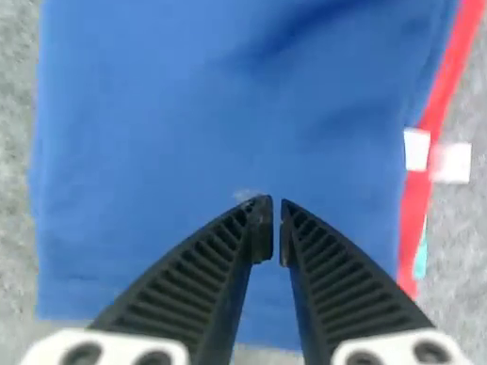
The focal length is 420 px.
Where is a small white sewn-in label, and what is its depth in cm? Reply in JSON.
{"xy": [450, 158], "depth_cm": 22.4}
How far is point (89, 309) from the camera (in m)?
0.176
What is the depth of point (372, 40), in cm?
18.8
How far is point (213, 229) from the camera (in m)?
0.113
